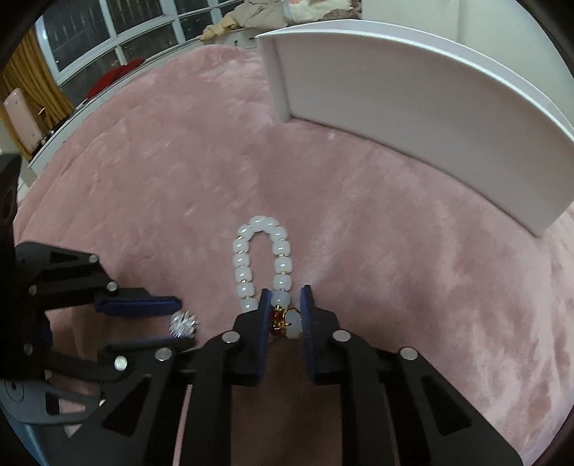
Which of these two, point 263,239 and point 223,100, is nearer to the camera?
point 263,239

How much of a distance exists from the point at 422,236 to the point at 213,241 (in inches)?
5.32

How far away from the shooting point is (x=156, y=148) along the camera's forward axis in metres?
0.217

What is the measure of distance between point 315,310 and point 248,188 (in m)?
0.107

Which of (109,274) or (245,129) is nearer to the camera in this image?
(109,274)

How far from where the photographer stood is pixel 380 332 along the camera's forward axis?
0.096 m

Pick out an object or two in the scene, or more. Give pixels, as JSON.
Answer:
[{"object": "white bead bracelet", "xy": [262, 258]}]

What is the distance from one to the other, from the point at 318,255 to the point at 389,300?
47 mm

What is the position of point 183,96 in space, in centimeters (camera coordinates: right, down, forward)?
(-16.8, -23.3, 27.6)

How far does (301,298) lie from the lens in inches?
4.27

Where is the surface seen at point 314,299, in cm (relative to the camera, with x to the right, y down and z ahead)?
(1.4, 3.2, 11.2)

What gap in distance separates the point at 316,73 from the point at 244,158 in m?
0.097

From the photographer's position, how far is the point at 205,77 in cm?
30.2

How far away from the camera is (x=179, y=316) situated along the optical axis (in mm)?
119

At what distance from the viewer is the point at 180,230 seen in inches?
6.09

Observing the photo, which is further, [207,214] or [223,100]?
[223,100]

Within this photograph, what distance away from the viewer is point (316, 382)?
0.066 metres

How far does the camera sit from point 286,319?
0.110 m
